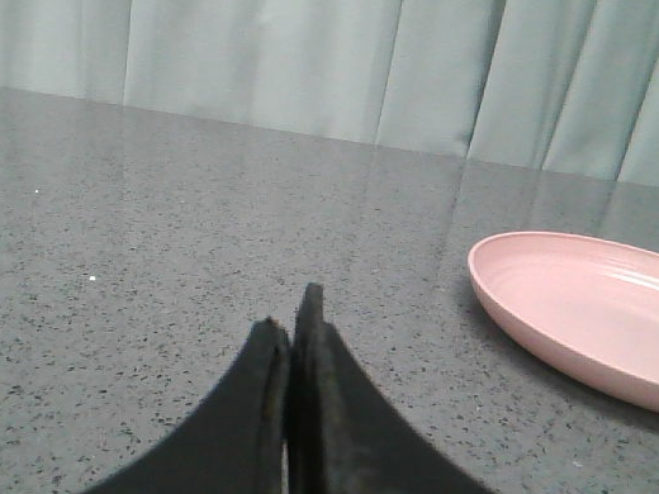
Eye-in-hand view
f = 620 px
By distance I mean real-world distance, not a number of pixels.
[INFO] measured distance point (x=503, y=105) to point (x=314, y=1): 25.5cm
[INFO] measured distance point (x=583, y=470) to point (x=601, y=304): 17.4cm
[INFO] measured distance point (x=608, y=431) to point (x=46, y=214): 35.2cm
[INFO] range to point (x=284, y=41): 72.3cm
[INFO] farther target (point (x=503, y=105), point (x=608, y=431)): point (x=503, y=105)
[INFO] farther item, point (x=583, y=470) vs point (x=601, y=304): point (x=601, y=304)
